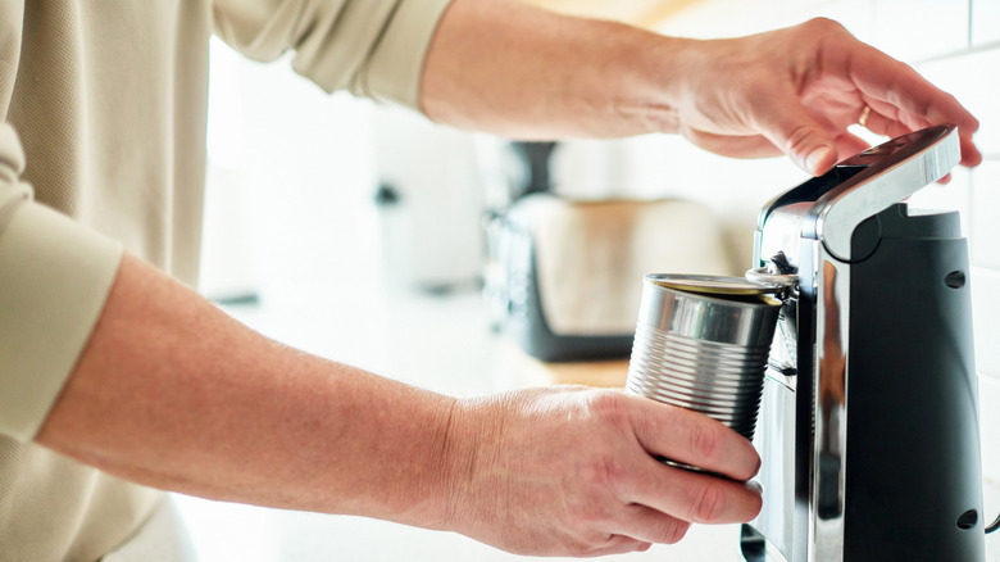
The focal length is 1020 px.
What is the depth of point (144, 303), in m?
0.51
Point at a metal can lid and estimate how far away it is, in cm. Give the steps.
Location: (714, 285)
Opposite edges: (646, 279), (780, 290)
Apparent span = sqrt((780 - 646)^2 + (290 - 279)^2) = 134 px
Real span ≈ 7.3 cm
Distance = focal length * real span / apparent span = 1020 * 7.3 / 134 = 55.6 cm
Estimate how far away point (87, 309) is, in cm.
49.3
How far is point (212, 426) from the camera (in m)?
0.51
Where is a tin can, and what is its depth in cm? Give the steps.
Location: (704, 345)
Opposite edges: (673, 275), (746, 438)
Apparent span = sqrt((746 - 673)^2 + (438 - 275)^2) = 179 px
Real span ≈ 9.5 cm
Distance = focal length * real span / apparent span = 1020 * 9.5 / 179 = 54.1 cm
